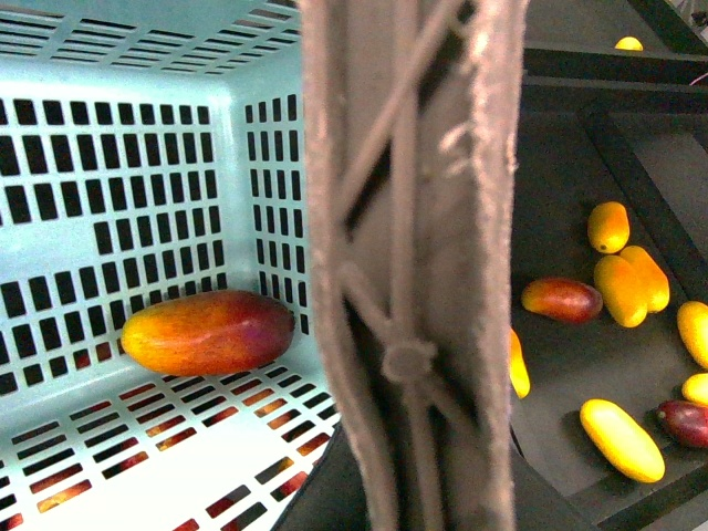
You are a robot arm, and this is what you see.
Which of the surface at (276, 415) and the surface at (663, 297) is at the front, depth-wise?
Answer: the surface at (276, 415)
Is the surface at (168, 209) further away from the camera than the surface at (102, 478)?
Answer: yes
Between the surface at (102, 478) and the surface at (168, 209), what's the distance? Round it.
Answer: 0.17 m
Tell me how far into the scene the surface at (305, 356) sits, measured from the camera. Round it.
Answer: 0.31 m
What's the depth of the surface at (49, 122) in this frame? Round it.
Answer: 0.25 m
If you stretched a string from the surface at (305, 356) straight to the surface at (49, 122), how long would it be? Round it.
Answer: 0.21 m
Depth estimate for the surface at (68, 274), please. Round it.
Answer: 0.27 m
